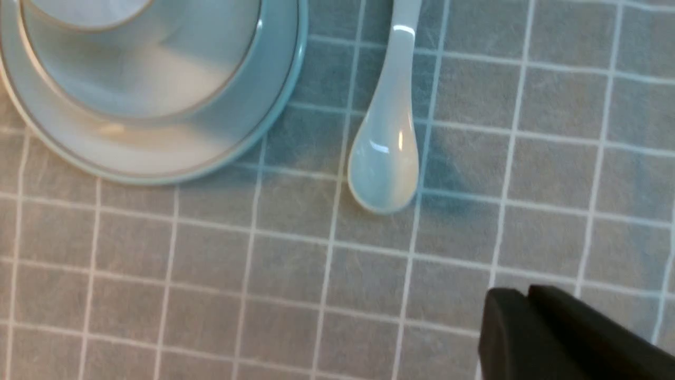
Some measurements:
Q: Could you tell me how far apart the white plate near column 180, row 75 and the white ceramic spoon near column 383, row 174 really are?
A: approximately 12.2cm
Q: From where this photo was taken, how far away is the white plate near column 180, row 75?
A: approximately 25.7cm
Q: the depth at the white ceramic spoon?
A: approximately 26.3cm
